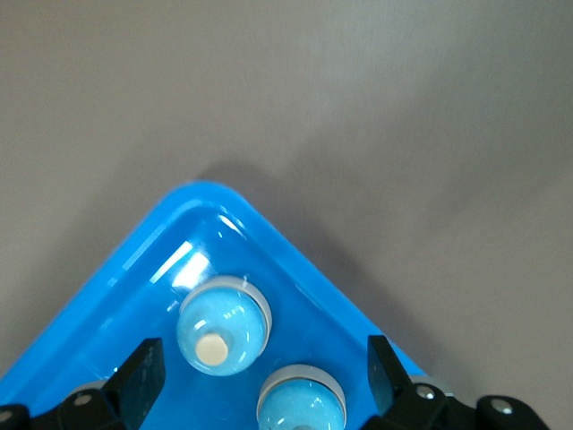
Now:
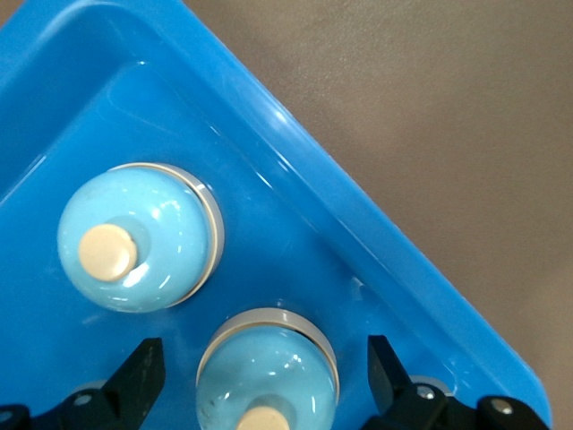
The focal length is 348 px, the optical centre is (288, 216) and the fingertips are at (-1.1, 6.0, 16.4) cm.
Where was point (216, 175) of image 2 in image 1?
[264, 280]
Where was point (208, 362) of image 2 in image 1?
[264, 402]
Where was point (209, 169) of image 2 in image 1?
[259, 277]
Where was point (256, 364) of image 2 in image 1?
[295, 406]
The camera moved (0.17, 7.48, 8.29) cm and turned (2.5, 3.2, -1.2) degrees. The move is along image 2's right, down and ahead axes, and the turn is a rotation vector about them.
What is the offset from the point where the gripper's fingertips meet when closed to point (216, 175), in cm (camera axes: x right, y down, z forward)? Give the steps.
Match in image 1: (264, 280)
Lens distortion: small
Without the rotation = (264, 280) rotated by (-2.5, -3.2, 1.2) degrees = (243, 296)
Parallax in y = 296 - 175 = 121 px
Pixels from centre = 296 - 216 = 80 px
Depth = (focal length * move down - pixels from centre * move ahead) / parallax = (348 * 7.48 - 80 * 8.29) / 121 = (2603.04 - 663.2) / 121 = 1939.84 / 121 = 16.0 cm
Right of the camera = (x - centre x) * depth / focal length = (216 - 288) * 16.0 / 348 = -3.3 cm
Down from the camera = (y - centre y) * depth / focal length = (175 - 216) * 16.0 / 348 = -1.9 cm
Offset = (right, down, depth) - fingertips = (-3.3, -1.9, 16.0) - (-1.1, 6.0, 16.4) = (-2.2, -7.9, -0.4) cm
Between the fingers? no
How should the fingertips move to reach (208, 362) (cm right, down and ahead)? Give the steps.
Match in image 1: (264, 402)
Lens distortion: small
Without the rotation = (264, 402) rotated by (-2.5, -3.2, 1.2) degrees = (239, 422)
Parallax in y = 422 - 362 = 60 px
Pixels from centre = 422 - 216 = 206 px
Depth = (focal length * move down - pixels from centre * move ahead) / parallax = (348 * 7.48 - 206 * 8.29) / 60 = (2603.04 - 1707.74) / 60 = 895.3 / 60 = 14.9 cm
Right of the camera = (x - centre x) * depth / focal length = (208 - 288) * 14.9 / 348 = -3.4 cm
Down from the camera = (y - centre y) * depth / focal length = (362 - 216) * 14.9 / 348 = 6.3 cm
Offset = (right, down, depth) - fingertips = (-3.4, 6.3, 14.9) - (-1.1, 6.0, 16.4) = (-2.3, 0.3, -1.5) cm
Between the fingers? maybe
